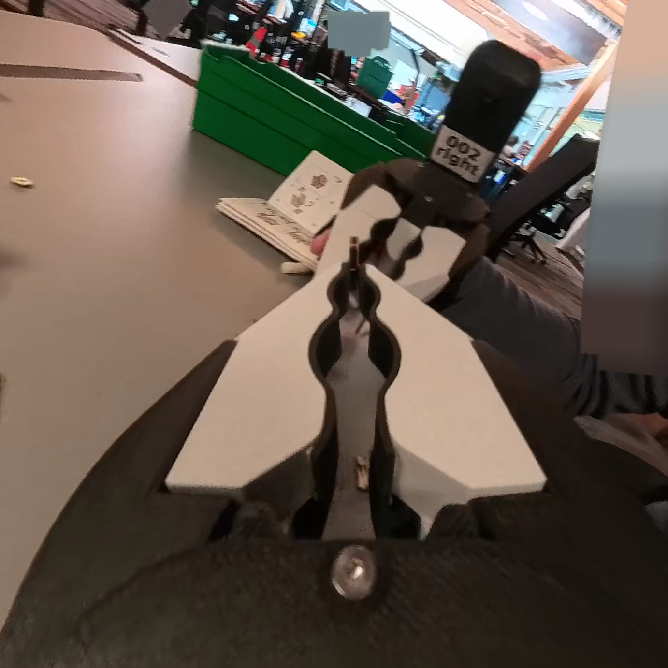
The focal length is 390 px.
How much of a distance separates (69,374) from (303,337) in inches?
5.70

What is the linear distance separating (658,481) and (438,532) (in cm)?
62.7

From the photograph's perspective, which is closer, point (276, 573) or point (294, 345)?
point (276, 573)

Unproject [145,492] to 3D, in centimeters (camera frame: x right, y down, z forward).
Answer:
(-3.0, 2.5, 6.7)

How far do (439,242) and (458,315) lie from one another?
153mm

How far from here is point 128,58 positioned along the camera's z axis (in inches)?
25.13

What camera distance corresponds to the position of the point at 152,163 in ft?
1.27

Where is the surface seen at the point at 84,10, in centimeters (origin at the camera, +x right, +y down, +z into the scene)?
(-227.7, -299.7, 356.1)

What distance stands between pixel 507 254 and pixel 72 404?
15.133 feet

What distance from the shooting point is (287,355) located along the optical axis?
0.09 m

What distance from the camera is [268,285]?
314 millimetres

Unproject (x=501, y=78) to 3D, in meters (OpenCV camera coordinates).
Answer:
(0.093, -0.141, 0.198)

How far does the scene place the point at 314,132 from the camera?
49.6cm

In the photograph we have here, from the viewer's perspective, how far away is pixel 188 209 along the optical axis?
0.35 metres

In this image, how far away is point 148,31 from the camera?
12.165 feet

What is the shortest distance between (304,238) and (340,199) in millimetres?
89

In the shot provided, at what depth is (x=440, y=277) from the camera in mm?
203

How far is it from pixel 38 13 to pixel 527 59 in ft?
12.39

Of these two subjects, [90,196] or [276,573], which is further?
[90,196]

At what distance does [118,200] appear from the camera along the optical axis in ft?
1.02

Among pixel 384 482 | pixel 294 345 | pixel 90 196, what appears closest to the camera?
pixel 294 345

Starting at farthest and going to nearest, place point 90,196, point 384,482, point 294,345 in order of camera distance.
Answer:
point 90,196
point 384,482
point 294,345
